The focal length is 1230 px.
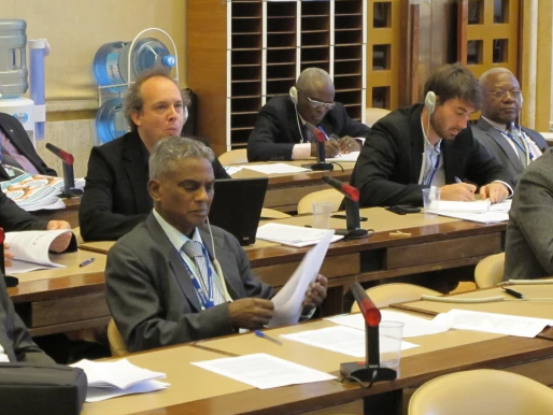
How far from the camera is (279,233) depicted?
4735 millimetres

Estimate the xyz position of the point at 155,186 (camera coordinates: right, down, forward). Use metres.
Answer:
(-0.35, -0.06, 3.57)

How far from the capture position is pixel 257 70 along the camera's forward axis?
881cm

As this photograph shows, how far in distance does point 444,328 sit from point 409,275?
1.55 metres

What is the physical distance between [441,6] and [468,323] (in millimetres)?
7198

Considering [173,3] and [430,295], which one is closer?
[430,295]

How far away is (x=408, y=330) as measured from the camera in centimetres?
343

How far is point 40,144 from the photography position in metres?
8.11

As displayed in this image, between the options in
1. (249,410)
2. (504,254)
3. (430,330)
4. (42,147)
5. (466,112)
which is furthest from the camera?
(42,147)

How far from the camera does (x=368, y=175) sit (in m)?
5.69

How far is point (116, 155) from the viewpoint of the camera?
473cm

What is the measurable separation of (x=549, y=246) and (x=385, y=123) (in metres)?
1.75

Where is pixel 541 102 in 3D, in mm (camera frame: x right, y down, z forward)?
(2410, -953, 11188)

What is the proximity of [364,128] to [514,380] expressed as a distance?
16.2ft

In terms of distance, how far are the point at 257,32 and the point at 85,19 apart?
1228mm

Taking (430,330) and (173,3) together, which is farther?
(173,3)

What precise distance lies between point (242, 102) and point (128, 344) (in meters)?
5.62

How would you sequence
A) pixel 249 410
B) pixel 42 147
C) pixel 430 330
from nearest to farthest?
1. pixel 249 410
2. pixel 430 330
3. pixel 42 147

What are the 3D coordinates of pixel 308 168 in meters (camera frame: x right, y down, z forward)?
(0.18, -0.22, 6.83)

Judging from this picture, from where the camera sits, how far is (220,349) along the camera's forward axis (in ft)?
10.5

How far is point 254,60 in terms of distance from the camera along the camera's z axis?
29.0 feet

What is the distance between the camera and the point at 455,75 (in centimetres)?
552

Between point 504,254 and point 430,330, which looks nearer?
point 430,330
